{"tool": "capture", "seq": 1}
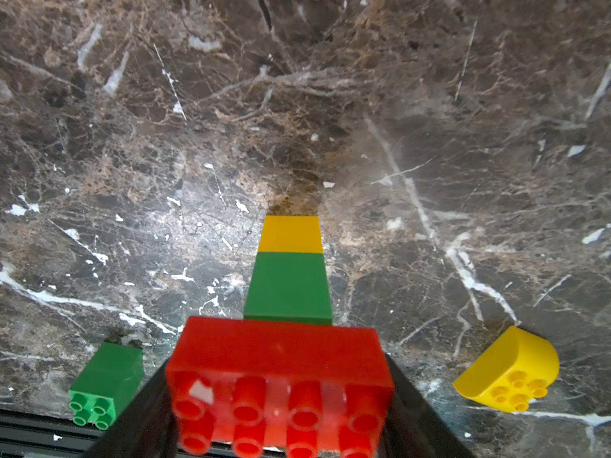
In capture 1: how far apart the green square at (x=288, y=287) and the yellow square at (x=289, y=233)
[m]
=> 0.040
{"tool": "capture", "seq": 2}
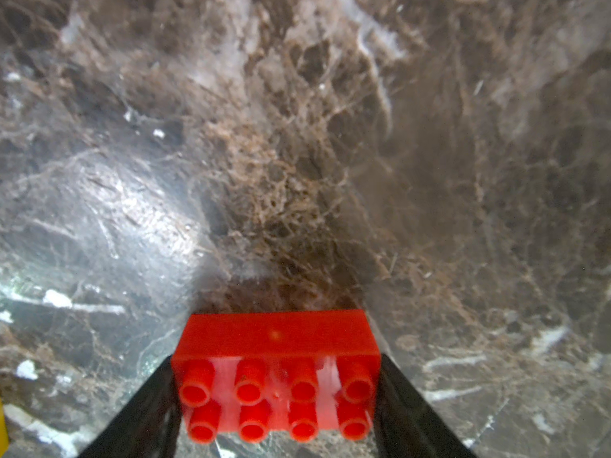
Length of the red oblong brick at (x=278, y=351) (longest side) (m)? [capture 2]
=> 0.059
